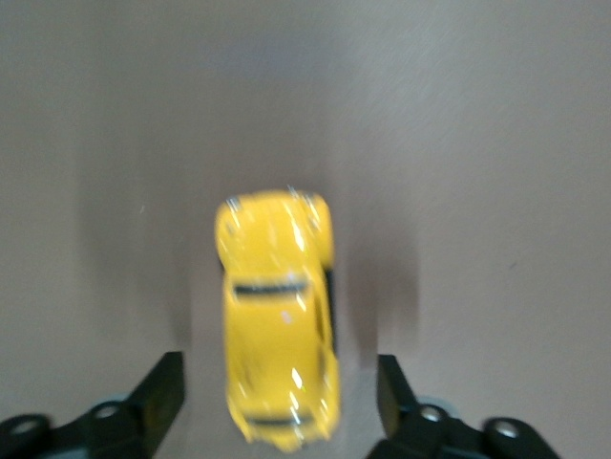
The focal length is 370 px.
Compute the x-y correction (tool frame, no approach) needed to point the gripper at the yellow beetle car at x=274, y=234. No need to be exact.
1mm to the left and 62mm up.
